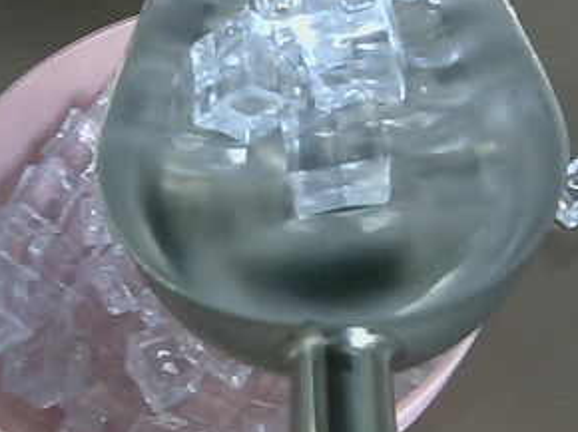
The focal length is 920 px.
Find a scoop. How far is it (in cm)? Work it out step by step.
Location: (335, 299)
Edges: (214, 342), (559, 186)
Apparent size = sqrt((559 - 214)^2 + (342 - 186)^2) = 379 px
Actual size: about 6.8 cm
Depth = focal length * actual size / apparent size = 920 * 6.8 / 379 = 16.5 cm
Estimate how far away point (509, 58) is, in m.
0.184
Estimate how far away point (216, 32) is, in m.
0.196
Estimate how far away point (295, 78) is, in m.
0.191
